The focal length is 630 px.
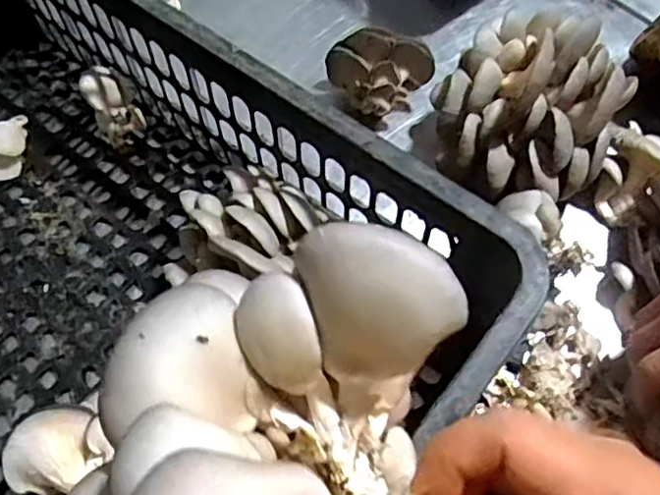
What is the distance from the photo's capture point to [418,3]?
685mm

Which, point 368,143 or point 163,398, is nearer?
point 163,398

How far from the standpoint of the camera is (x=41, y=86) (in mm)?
624

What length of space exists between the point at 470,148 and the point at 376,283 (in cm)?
34.5

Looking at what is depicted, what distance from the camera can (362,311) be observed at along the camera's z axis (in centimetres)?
18.7

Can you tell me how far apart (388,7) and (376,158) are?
38.8 centimetres

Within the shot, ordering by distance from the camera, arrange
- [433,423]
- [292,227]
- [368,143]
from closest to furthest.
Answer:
[433,423] → [368,143] → [292,227]

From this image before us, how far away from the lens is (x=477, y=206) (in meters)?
0.362

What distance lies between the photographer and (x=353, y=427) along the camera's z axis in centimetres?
20.7

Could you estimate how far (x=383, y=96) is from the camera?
565 millimetres

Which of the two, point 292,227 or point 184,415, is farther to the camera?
point 292,227

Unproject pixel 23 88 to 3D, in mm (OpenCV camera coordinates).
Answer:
(-305, -158, 623)

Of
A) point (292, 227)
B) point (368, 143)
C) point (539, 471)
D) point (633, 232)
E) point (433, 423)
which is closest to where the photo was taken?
point (539, 471)

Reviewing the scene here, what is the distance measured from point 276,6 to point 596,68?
1.080 ft

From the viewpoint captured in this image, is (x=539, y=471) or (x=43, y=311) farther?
(x=43, y=311)

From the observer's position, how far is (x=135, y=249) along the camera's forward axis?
1.768ft

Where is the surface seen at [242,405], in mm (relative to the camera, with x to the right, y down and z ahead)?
(-28, 50, 197)

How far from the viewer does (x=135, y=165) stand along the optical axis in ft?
1.904

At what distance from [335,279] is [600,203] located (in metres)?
0.420

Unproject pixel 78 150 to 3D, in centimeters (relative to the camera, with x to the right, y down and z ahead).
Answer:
(-23.7, -9.1, 59.0)

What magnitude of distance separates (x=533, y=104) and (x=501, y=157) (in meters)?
0.047

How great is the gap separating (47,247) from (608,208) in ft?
1.579

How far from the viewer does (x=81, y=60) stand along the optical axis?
24.54 inches
